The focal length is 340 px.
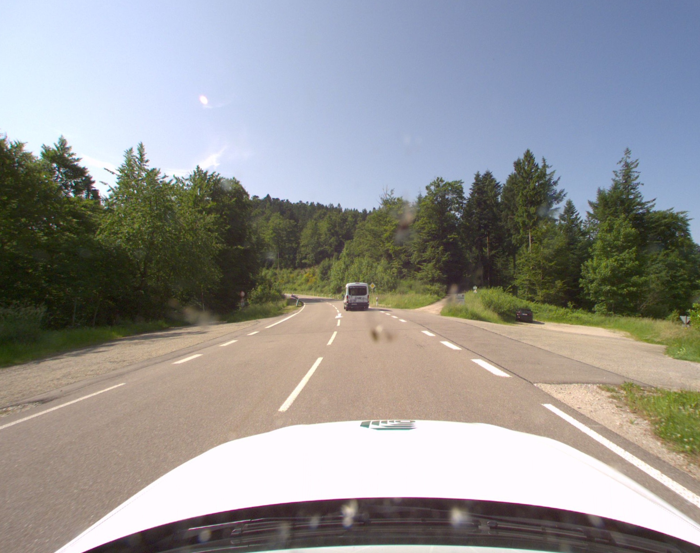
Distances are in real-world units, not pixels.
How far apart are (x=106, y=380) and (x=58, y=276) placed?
23.3 metres

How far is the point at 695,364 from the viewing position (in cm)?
745

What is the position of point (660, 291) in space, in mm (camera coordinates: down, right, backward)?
(2105, 46642, -45927)

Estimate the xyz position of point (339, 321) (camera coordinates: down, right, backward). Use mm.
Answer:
(2484, -494, -19019)

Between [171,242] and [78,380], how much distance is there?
25303 mm

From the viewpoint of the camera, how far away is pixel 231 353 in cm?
969

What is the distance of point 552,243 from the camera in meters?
45.6

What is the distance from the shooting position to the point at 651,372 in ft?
20.1

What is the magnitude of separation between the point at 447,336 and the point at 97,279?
87.8 ft

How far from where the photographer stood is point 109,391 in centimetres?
632

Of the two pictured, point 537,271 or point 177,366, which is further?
point 537,271

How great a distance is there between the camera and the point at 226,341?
511 inches

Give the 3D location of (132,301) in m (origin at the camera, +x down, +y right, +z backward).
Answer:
(2.19, -18.69, -31.44)

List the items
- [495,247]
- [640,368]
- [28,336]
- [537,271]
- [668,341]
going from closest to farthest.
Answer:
[640,368], [668,341], [28,336], [537,271], [495,247]

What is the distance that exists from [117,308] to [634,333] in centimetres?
4569

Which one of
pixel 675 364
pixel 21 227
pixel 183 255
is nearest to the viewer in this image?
pixel 675 364

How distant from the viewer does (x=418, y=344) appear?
987 cm

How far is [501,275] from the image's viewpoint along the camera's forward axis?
71.9m

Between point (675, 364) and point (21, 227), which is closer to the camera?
point (675, 364)

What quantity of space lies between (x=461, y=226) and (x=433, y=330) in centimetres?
5116

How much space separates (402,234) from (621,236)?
39229 millimetres

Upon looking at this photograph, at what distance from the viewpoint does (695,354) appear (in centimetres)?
839

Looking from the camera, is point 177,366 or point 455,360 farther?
point 177,366
